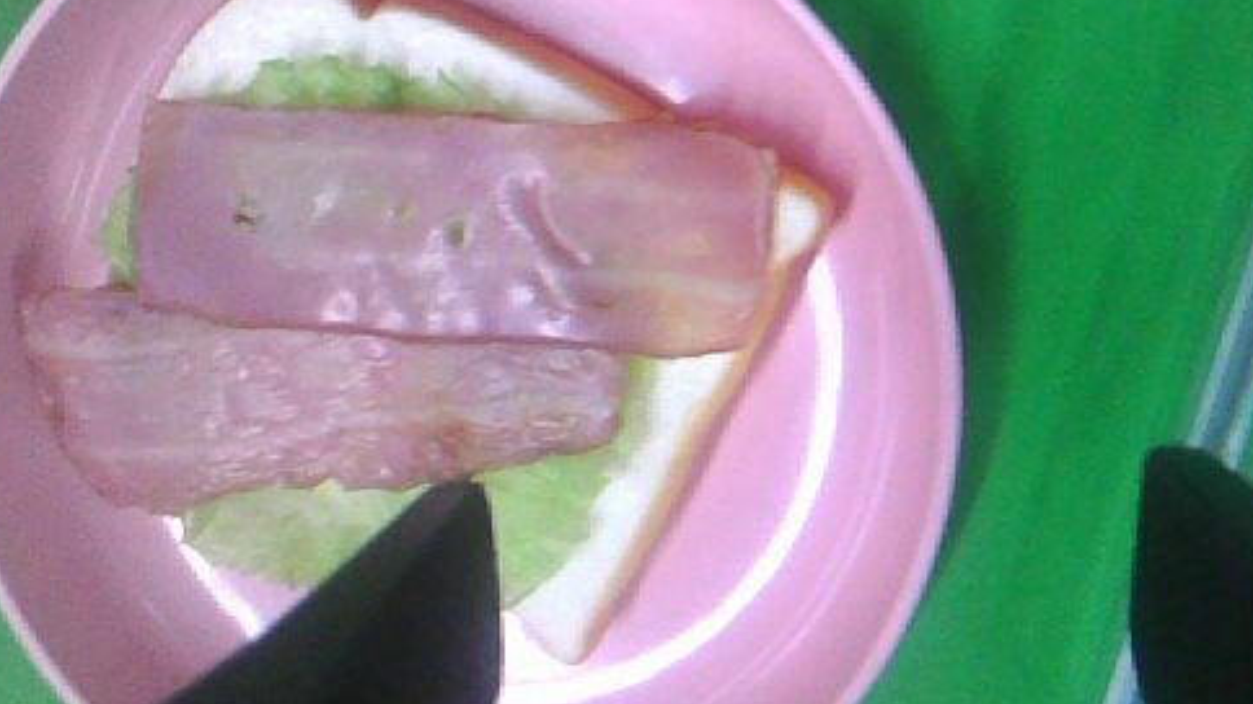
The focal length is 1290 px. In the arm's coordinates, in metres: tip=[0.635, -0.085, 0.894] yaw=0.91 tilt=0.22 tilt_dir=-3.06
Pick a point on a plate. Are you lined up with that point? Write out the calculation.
Plate: at (775, 599)
Where the gripper would land: (881, 250)
Gap right in the image: about -0.021 m
Gap up in the image: about -0.077 m
Image right, in the arm's axes = (cos(yaw), sin(yaw)) = (cos(0.91), sin(0.91)) = (0.614, 0.790)
Image up, in the arm's axes = (-sin(yaw), cos(yaw)) = (-0.790, 0.614)
Move = gap right * image right + gap up * image up = -0.021 * (0.614, 0.790) + (-0.077) * (-0.790, 0.614) = (0.048, -0.064) m
New position = tip + move = (0.635, -0.085) + (0.048, -0.064) = (0.683, -0.149) m
Length of the move = sqrt(0.048^2 + (-0.064)^2) = 0.080 m
Lined up (within 0.02 m)? 0.080 >= 0.02, so no
